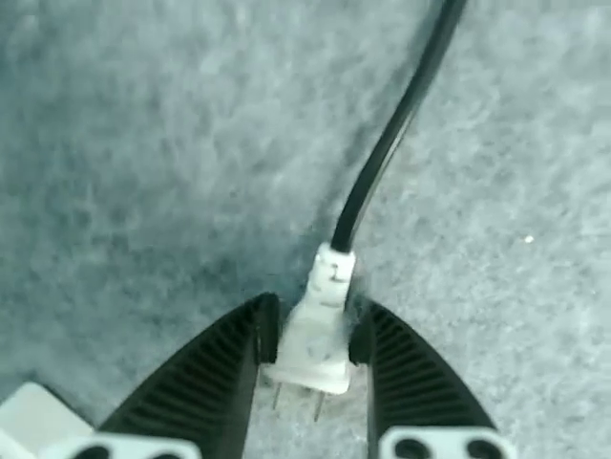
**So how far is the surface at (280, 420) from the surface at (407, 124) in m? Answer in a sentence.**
As the crow flies, the surface at (280, 420) to the surface at (407, 124) is 0.101 m.

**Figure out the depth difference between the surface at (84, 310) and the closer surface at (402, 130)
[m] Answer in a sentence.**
The range offset of the surface at (84, 310) beyond the surface at (402, 130) is 0.024 m.

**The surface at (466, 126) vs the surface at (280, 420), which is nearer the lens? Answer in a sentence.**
Comparing how far the surface at (466, 126) and the surface at (280, 420) are from the camera, the nearer is the surface at (466, 126).

